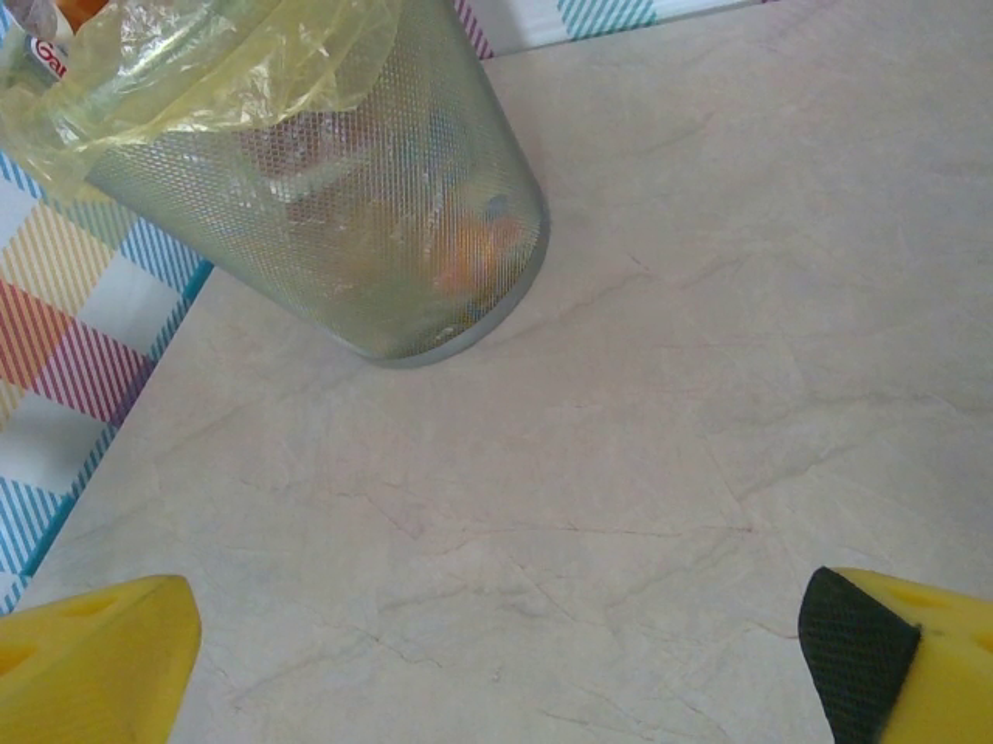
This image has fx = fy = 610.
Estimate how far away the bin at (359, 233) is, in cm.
37.2
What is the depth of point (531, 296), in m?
0.462
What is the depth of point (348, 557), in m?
0.430
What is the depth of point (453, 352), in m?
0.469
